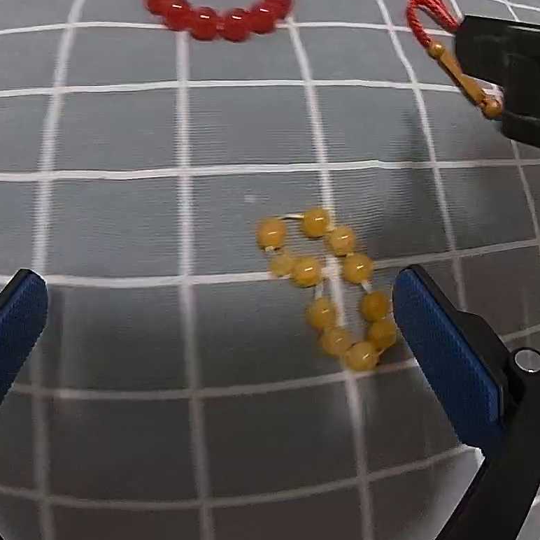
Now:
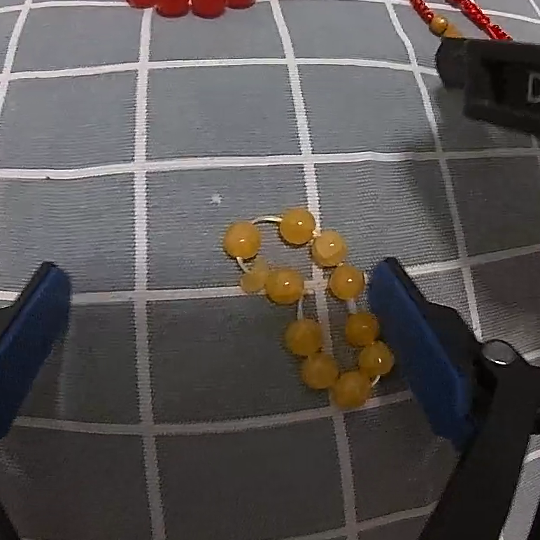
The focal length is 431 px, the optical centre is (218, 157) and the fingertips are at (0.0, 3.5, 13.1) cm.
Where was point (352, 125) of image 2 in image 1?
[360, 138]
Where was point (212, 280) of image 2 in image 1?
[247, 266]
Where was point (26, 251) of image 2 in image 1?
[84, 243]
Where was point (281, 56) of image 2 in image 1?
[300, 78]
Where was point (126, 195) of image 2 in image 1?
[172, 195]
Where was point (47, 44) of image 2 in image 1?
[94, 61]
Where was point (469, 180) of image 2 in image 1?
[458, 185]
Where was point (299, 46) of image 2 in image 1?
[315, 69]
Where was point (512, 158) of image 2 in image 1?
[496, 167]
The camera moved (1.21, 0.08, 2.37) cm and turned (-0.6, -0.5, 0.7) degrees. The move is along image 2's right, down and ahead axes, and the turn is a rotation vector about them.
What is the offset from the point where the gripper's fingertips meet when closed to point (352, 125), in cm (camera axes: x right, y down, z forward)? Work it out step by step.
Match in image 1: (360, 138)
Lens distortion: too large to triangulate
Estimated depth ~ 13.4 cm
Right of the camera = (x - centre x) * depth / focal length = (352 - 218) * 13.4 / 431 = 4.2 cm
Down from the camera = (y - centre y) * depth / focal length = (125 - 157) * 13.4 / 431 = -1.0 cm
Offset = (right, down, depth) - fingertips = (4.2, -1.0, 13.4) - (0.0, 3.5, 13.1) = (4.2, -4.5, 0.3) cm
Would the fingertips close on that exact spot? no
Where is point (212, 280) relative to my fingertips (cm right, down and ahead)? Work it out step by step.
Match in image 1: (247, 266)
Lens distortion: small
Corrected for the turn = (247, 266) rotated by (0.6, 0.5, -0.7) degrees = (252, 261)
Disparity in x = 252 - 212 = 40 px
Pixels from centre = 252 - 218 = 34 px
Depth = (focal length * move right - pixels from centre * move ahead) / disparity = (431 * 1.21 - 34 * 2.37) / 40 = (521.51 - 80.58) / 40 = 440.93 / 40 = 11.0 cm
Right of the camera = (x - centre x) * depth / focal length = (212 - 218) * 11.0 / 431 = -0.2 cm
Down from the camera = (y - centre y) * depth / focal length = (280 - 157) * 11.0 / 431 = 3.1 cm
Offset = (right, down, depth) - fingertips = (-0.2, 3.1, 11.0) - (0.0, 3.5, 13.1) = (-0.2, -0.4, -2.1) cm
Would the fingertips close on that exact spot? yes
